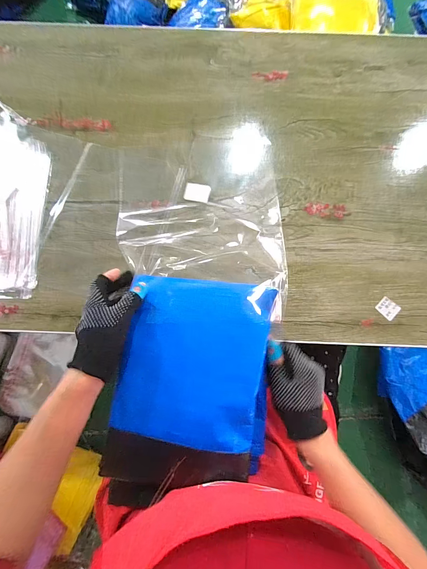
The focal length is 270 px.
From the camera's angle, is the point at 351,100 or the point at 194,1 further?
the point at 194,1

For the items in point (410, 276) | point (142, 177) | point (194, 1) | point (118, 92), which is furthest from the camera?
point (194, 1)

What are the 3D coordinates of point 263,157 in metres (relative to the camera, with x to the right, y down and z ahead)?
(0.087, -0.220, 0.476)

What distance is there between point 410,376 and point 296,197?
2.103 feet

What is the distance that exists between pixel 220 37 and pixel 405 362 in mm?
906

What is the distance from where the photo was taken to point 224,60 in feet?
1.729

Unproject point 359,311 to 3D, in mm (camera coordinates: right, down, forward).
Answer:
(224, 41, 411)

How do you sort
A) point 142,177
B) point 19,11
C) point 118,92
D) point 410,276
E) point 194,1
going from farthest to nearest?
1. point 19,11
2. point 194,1
3. point 118,92
4. point 142,177
5. point 410,276

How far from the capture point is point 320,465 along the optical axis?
323 mm

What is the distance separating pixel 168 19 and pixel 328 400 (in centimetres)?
137.5

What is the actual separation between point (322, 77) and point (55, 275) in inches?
23.27

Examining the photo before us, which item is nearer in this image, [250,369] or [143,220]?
[250,369]

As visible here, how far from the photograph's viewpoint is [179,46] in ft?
1.743

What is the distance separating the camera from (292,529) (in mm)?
217

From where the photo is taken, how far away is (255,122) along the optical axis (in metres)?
0.494

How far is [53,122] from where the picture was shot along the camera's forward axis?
0.515 m

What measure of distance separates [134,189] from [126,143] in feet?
0.304

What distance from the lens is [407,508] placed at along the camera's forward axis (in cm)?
73.0

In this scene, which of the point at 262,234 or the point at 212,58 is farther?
the point at 212,58

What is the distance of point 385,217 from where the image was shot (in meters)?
0.442

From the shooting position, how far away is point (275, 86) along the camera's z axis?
0.510 meters

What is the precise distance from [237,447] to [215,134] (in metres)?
0.489

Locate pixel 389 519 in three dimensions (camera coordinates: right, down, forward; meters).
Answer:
(0.200, 0.266, 0.300)
